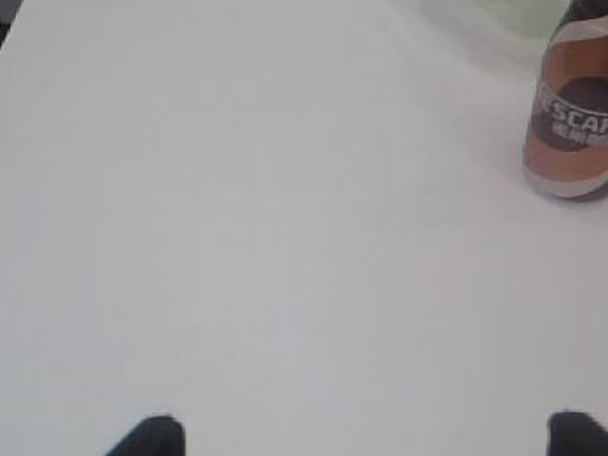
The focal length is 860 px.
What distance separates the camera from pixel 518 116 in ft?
1.667

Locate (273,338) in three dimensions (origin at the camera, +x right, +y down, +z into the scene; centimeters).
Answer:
(-1.5, 5.3, 41.7)

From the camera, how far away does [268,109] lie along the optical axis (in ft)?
1.710

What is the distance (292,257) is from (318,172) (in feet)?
0.206

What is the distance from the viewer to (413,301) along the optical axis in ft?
1.399

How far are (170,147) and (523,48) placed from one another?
0.757 feet

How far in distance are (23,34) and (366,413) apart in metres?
0.354

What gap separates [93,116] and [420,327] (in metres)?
0.242

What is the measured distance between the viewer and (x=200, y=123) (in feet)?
1.693

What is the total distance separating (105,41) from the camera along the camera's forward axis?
57.0 cm

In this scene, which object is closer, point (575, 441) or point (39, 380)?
point (575, 441)

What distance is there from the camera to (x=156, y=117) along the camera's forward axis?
521 millimetres

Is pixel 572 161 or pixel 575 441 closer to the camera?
pixel 575 441

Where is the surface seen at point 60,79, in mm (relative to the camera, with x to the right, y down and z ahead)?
(-151, -92, 548)

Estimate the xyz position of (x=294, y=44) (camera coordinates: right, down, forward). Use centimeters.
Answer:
(-0.6, -11.8, 56.0)

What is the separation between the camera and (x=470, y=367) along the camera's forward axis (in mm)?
400

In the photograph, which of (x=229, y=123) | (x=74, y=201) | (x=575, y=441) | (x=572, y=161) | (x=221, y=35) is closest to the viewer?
(x=575, y=441)

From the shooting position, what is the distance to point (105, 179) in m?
0.491

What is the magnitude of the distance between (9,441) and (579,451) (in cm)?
33.9

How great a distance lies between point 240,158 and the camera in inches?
19.55

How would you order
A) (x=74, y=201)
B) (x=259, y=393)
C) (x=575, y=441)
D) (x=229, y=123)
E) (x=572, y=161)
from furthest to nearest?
(x=229, y=123) → (x=74, y=201) → (x=572, y=161) → (x=259, y=393) → (x=575, y=441)

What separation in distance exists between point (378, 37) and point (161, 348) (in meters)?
0.260

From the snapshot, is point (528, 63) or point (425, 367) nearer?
point (425, 367)
